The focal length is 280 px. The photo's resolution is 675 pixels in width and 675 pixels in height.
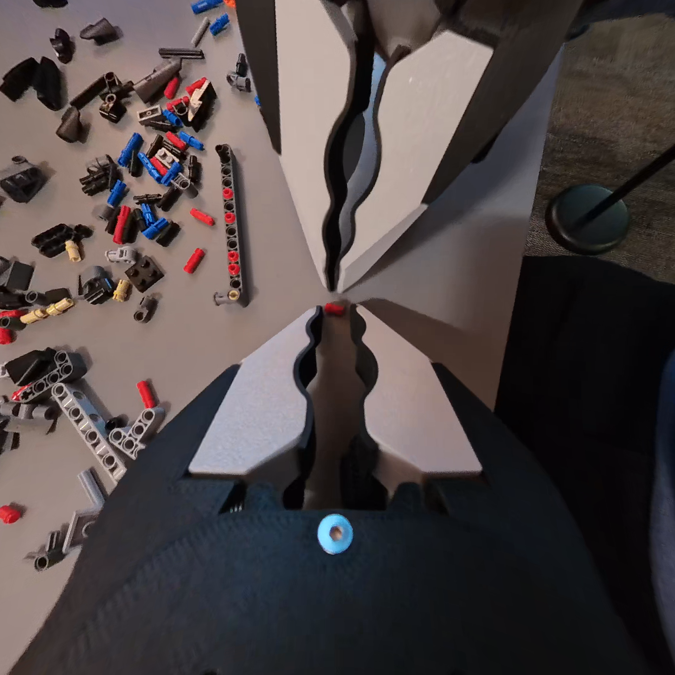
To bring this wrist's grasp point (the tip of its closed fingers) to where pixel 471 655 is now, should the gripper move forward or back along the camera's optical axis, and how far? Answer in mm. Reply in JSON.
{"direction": "back", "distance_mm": 114}

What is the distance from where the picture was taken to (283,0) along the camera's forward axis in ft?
0.262

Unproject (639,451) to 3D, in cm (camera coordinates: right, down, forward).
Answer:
(19.1, 7.2, 17.9)

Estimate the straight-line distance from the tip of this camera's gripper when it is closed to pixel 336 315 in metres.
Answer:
0.004

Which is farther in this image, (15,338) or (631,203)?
(631,203)

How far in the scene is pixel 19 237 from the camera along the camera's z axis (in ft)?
0.583

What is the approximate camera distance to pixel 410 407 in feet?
0.257

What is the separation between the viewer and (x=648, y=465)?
17.4 cm

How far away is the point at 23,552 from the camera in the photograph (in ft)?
0.460

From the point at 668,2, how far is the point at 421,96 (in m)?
0.163

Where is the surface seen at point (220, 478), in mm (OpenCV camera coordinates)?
(-26, 31, 62)

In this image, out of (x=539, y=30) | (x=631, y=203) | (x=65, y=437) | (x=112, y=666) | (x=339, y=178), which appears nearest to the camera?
(x=112, y=666)

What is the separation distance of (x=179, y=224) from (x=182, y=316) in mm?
59

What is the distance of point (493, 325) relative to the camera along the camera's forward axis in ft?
0.483

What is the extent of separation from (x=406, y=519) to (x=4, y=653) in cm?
21.9

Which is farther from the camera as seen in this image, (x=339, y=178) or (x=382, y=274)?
(x=382, y=274)

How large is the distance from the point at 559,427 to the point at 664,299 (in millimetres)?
147

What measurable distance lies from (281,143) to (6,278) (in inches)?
7.54

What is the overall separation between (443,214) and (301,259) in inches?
3.34

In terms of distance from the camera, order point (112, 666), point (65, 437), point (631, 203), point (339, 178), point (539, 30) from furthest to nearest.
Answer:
point (631, 203)
point (65, 437)
point (339, 178)
point (539, 30)
point (112, 666)

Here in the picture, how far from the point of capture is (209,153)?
181 millimetres

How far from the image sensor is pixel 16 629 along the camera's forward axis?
5.26 inches

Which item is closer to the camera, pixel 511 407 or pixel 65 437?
pixel 65 437

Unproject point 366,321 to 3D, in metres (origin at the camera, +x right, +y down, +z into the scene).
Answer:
(0.012, -0.007, 0.117)

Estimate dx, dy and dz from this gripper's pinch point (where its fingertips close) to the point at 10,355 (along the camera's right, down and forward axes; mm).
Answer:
(-187, 26, 10)

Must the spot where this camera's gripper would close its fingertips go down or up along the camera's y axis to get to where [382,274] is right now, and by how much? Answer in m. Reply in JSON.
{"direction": "up", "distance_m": 0.020}

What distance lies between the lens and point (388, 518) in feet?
0.168
